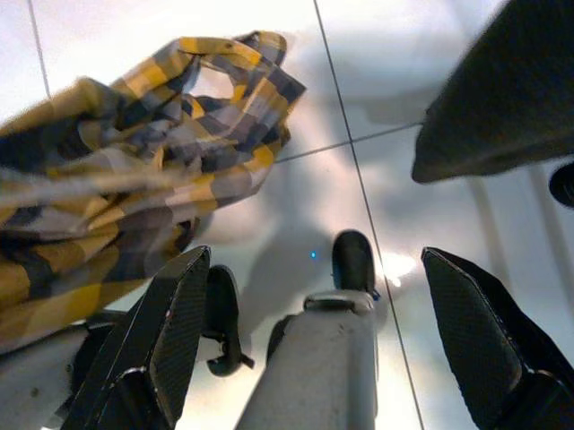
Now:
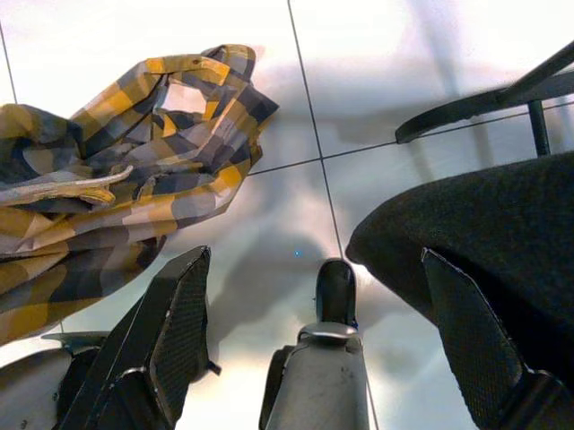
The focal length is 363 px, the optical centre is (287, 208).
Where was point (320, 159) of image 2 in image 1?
[350, 142]
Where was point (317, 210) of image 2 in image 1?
[348, 195]
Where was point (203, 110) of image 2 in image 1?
[230, 95]
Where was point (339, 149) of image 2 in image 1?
[369, 131]
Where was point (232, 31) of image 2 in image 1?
[259, 19]
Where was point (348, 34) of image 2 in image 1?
[375, 17]
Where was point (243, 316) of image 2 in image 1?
[274, 305]
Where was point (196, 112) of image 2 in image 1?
[223, 98]
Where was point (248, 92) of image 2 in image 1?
[278, 73]
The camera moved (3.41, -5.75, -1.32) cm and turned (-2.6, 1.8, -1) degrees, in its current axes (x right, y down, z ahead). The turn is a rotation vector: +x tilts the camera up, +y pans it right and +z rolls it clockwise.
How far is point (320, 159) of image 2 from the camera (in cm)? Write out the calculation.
Match in image 1: (350, 142)
Lens distortion: small
Without the rotation = (350, 142) rotated by (2.6, -1.8, 1) degrees = (340, 126)
Shift in y = 126 − 159 = -33 px
Pixels from centre = 126 − 208 = -82 px
Depth = (focal length × move down − pixels from centre × move ahead) ÷ shift = (363 × (-5.75) − (-82) × (-1.32)) ÷ (-33) = (-2087.25 − 108.24) ÷ (-33) = -2195.49 ÷ (-33) = 66.5 cm
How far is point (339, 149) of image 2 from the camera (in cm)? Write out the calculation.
Match in image 1: (369, 131)
Lens distortion: small
Without the rotation = (369, 131) rotated by (2.6, -1.8, 1) degrees = (359, 116)
Shift in y = 116 − 149 = -33 px
Pixels from centre = 116 − 208 = -92 px
Depth = (focal length × move down − pixels from centre × move ahead) ÷ shift = (363 × (-5.75) − (-92) × (-1.32)) ÷ (-33) = (-2087.25 − 121.44) ÷ (-33) = -2208.69 ÷ (-33) = 66.9 cm
